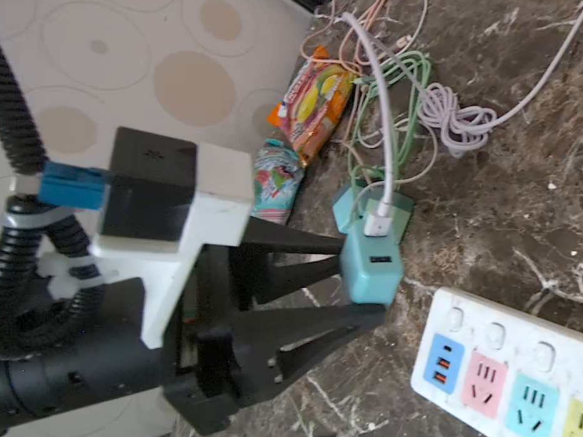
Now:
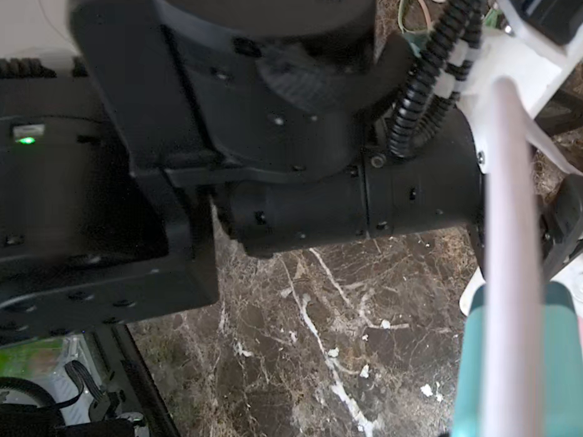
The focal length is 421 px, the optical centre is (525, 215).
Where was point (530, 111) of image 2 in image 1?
[384, 210]
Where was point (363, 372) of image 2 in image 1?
out of view
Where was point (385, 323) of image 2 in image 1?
[371, 425]
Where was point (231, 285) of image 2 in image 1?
[256, 434]
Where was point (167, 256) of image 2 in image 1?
moved
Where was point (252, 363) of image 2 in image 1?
out of view
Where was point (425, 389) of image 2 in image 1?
out of view
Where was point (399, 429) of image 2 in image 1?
out of view
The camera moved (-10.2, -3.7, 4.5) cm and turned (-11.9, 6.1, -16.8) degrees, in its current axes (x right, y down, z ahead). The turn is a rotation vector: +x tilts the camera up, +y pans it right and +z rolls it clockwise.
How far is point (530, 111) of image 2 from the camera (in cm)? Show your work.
In image 1: (384, 210)
Lens distortion: small, but non-square pixels can throw off triangulation
Depth by eye ≈ 19.3 cm
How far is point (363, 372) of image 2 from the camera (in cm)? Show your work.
In image 1: out of view, so can't triangulate
Depth by eye ≈ 34.5 cm
